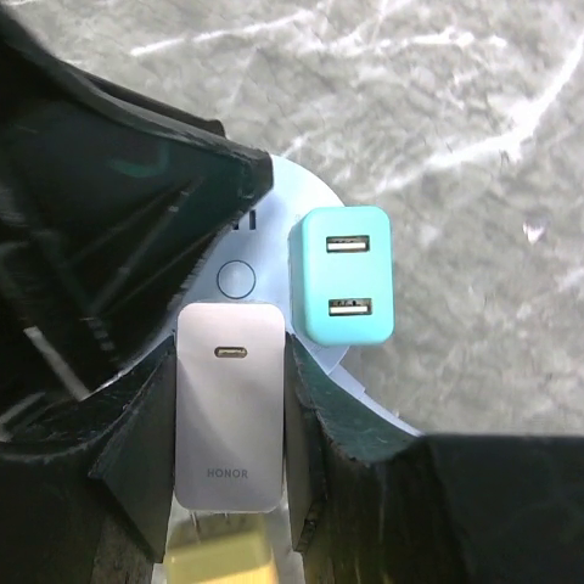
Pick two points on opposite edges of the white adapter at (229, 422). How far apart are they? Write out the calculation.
Real span ~ 5.6 cm
Opposite edges: (229, 511), (231, 303)
Apparent span = sqrt((231 - 229)**2 + (511 - 303)**2) = 208 px
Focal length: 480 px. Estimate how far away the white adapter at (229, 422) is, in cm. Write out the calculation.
Depth = focal length * real span / apparent span = 480 * 5.6 / 208 = 12.9 cm
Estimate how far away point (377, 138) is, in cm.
21.3
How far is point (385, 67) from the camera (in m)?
0.214
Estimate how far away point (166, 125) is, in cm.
11.3
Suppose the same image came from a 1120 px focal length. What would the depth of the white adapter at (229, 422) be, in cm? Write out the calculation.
Depth = focal length * real span / apparent span = 1120 * 5.6 / 208 = 30.2 cm
